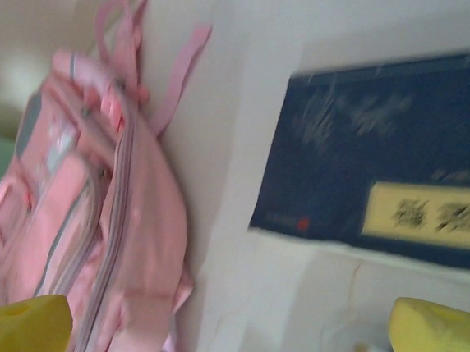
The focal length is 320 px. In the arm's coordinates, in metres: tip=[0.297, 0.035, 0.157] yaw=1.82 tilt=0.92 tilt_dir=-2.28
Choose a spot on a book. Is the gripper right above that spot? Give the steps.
Book: pixel (376, 163)
Spot straight below the gripper: (364, 294)
Error right in the picture ≈ 0.019 m
Error up in the picture ≈ 0.079 m
Picture right, in the arm's axes = (cos(yaw), sin(yaw)) = (cos(1.82), sin(1.82)) = (-0.247, 0.969)
Picture up, in the arm's axes = (-sin(yaw), cos(yaw)) = (-0.969, -0.247)
Move = error right × picture right + error up × picture up = 0.019 × (-0.247, 0.969) + 0.079 × (-0.969, -0.247) = (-0.081, -0.001) m
New position = tip + move = (0.297, 0.035) + (-0.081, -0.001) = (0.216, 0.034) m
Distance to move = √((-0.081)² + (-0.001)²) = 0.081 m
Lined up (within 0.02 m)? 0.081 ≥ 0.02, so no
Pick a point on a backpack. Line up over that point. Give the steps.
Backpack: pixel (88, 221)
Spot straight below the gripper: (364, 294)
Error right in the picture ≈ -0.217 m
Error up in the picture ≈ 0.059 m
Picture right, in the arm's axes = (cos(yaw), sin(yaw)) = (cos(1.82), sin(1.82)) = (-0.247, 0.969)
Picture up, in the arm's axes = (-sin(yaw), cos(yaw)) = (-0.969, -0.247)
Move = error right × picture right + error up × picture up = -0.217 × (-0.247, 0.969) + 0.059 × (-0.969, -0.247) = (-0.004, -0.225) m
New position = tip + move = (0.297, 0.035) + (-0.004, -0.225) = (0.293, -0.190) m
Distance to move = √((-0.004)² + (-0.225)²) = 0.225 m
Lined up before moving (within 0.02 m)? 0.225 ≥ 0.02, so no
